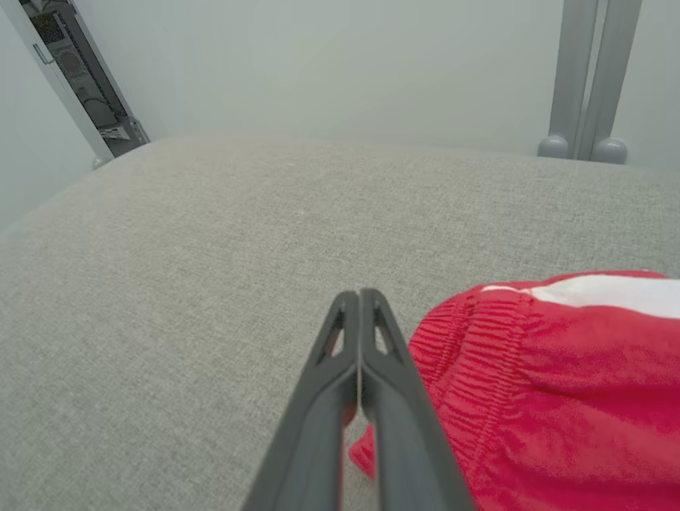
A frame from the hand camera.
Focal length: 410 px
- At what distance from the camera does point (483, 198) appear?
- 28.7 centimeters
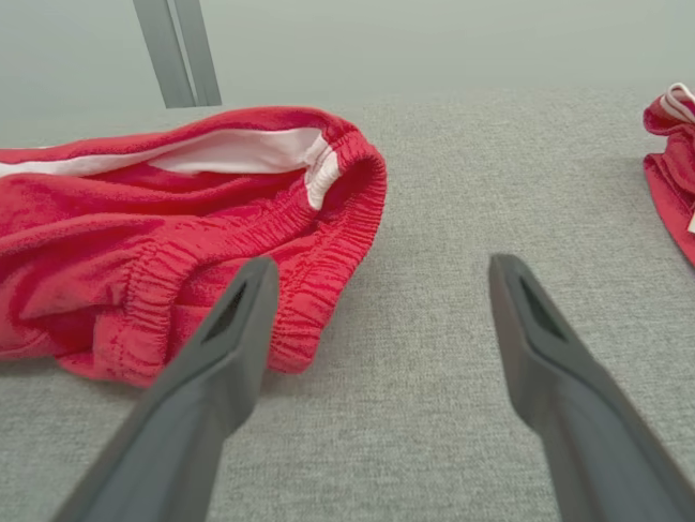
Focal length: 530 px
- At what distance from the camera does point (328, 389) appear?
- 18.8 centimeters
